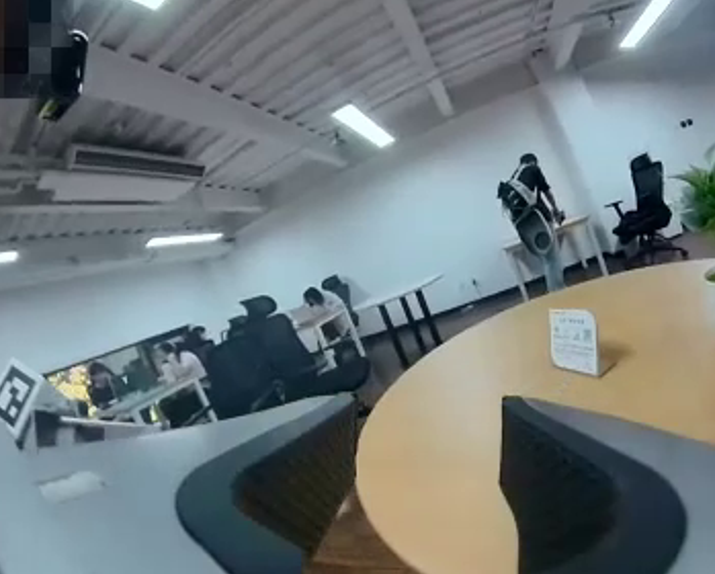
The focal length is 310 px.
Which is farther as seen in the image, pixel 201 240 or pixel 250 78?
pixel 201 240

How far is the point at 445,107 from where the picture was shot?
3.50 metres

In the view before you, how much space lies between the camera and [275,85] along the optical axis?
104.46 inches

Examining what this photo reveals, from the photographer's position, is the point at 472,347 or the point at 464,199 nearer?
the point at 472,347

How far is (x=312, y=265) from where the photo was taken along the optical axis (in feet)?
17.06

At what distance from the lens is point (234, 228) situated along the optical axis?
5766 millimetres

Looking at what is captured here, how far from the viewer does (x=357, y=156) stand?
450.9 centimetres

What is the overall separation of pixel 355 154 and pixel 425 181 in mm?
1188

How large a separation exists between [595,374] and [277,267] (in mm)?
5408

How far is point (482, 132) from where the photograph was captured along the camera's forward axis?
3.67 metres

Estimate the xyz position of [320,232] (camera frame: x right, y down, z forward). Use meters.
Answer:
(-0.610, -0.869, 5.024)

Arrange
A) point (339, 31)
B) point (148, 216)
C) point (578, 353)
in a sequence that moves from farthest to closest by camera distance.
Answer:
1. point (148, 216)
2. point (339, 31)
3. point (578, 353)

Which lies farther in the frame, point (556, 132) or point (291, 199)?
point (291, 199)

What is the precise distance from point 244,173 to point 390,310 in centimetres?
297.0

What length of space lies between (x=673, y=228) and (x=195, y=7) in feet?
17.62

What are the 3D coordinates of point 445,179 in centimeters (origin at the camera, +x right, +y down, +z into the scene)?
(120.3, -151.2, 402.8)

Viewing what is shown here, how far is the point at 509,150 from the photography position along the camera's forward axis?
357.4cm

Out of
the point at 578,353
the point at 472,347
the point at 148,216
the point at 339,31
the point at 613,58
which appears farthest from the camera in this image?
the point at 148,216

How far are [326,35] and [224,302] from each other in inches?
208.25

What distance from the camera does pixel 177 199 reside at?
3.98 m

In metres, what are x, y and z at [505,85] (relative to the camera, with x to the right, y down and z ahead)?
(1.938, -2.794, 3.379)

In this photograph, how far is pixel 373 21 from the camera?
82.49 inches

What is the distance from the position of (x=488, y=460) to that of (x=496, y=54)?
14.242 feet
